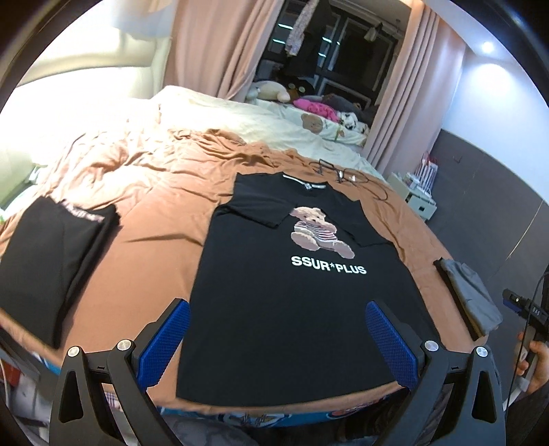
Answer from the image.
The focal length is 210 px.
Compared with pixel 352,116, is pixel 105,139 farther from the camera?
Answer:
no
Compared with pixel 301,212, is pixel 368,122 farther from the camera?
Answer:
yes
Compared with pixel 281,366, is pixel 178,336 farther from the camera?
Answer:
no
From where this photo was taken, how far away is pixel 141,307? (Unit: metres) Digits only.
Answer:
0.279
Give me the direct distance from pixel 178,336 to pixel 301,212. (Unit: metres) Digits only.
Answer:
0.576
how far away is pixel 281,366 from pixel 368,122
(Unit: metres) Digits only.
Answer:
2.135
